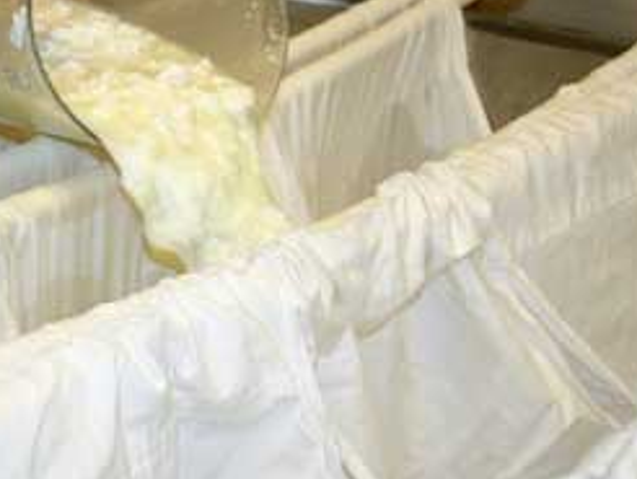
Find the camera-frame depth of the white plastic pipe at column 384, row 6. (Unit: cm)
The white plastic pipe at column 384, row 6 lies at roughly 164.8 centimeters from the camera.
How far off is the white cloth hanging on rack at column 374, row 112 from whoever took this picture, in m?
The white cloth hanging on rack at column 374, row 112 appears at a camera distance of 1.618 meters.
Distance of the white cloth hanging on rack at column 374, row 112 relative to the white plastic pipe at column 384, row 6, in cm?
The white cloth hanging on rack at column 374, row 112 lies at a distance from the white plastic pipe at column 384, row 6 of about 8.5 centimeters.
